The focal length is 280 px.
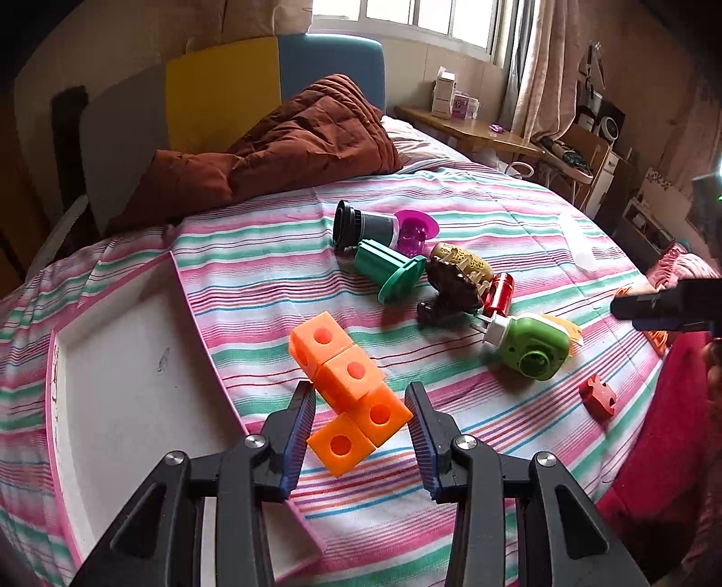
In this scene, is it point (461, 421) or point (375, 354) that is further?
point (375, 354)

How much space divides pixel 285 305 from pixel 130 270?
0.23 metres

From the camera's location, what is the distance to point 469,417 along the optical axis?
182 millimetres

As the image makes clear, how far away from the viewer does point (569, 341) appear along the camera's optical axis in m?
0.17

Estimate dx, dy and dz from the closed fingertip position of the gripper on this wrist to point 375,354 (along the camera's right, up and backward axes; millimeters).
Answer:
(13, 5, -84)

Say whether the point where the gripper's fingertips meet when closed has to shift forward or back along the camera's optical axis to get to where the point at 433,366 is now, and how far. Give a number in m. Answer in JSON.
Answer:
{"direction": "forward", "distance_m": 0.080}

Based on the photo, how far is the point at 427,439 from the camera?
0.08 meters

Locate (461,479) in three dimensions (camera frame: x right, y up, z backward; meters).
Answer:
(0.028, -0.045, -0.063)

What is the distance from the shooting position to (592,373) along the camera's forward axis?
0.21m

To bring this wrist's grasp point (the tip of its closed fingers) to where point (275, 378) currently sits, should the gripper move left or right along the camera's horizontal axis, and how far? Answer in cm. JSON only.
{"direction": "left", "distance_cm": 6.0}

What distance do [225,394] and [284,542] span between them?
97 millimetres

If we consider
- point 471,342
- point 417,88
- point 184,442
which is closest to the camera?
point 184,442

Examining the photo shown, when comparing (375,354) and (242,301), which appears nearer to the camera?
(375,354)

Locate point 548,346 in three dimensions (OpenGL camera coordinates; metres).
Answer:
(0.145, -0.023, -0.176)

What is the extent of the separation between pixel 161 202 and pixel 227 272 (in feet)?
0.59

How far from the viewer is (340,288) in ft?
0.83

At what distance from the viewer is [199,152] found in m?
0.64

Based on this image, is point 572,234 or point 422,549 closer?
point 422,549

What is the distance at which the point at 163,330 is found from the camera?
0.20 m

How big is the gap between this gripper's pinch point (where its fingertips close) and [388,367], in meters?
0.08

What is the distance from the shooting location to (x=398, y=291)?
9.64 inches

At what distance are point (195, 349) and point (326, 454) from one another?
158 millimetres

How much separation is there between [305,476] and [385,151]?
0.50 meters

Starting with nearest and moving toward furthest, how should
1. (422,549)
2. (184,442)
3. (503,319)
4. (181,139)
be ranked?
(422,549) < (184,442) < (503,319) < (181,139)

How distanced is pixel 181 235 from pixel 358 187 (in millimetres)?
267

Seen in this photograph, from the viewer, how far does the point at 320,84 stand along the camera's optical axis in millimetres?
466

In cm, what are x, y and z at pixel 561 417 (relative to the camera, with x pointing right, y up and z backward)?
(17.3, -8.7, -18.0)
